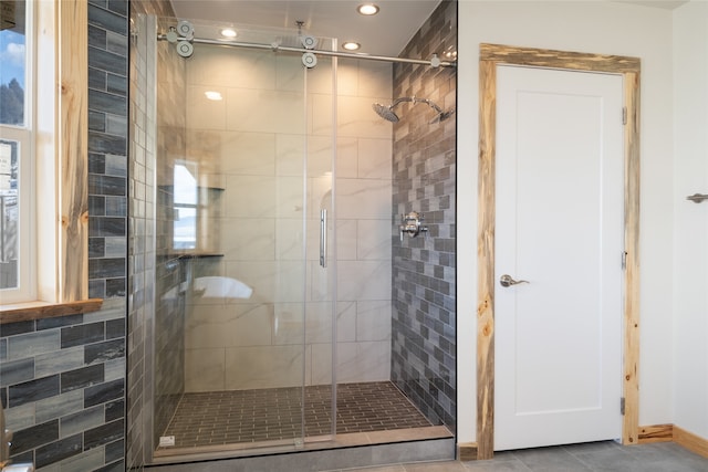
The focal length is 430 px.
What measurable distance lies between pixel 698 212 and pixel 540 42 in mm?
1338

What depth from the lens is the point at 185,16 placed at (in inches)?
106

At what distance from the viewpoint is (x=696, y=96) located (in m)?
2.49

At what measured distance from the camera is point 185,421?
225 centimetres

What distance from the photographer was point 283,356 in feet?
7.56

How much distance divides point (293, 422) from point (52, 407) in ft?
3.59

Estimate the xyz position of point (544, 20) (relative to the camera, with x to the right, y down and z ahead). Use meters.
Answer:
(1.08, -1.22, 2.44)

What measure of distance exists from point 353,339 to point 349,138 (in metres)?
1.59

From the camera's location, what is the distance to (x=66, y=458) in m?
1.68

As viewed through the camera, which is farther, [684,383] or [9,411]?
[684,383]

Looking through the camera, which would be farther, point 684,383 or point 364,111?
point 364,111

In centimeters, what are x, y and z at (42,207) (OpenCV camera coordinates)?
(-118, -11, 163)

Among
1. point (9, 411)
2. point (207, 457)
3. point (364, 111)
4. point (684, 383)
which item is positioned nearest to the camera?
point (9, 411)

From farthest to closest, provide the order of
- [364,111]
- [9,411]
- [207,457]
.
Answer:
[364,111]
[207,457]
[9,411]

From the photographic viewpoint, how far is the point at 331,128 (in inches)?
91.4

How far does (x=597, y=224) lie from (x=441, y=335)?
1.12m

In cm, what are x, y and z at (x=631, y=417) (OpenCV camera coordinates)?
(163, 107, 254)

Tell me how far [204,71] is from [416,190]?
5.02 feet

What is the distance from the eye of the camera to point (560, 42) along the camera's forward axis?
8.05ft

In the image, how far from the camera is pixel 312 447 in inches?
88.1

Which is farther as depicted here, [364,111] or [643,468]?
[364,111]

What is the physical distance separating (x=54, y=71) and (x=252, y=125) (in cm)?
88

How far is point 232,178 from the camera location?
228cm
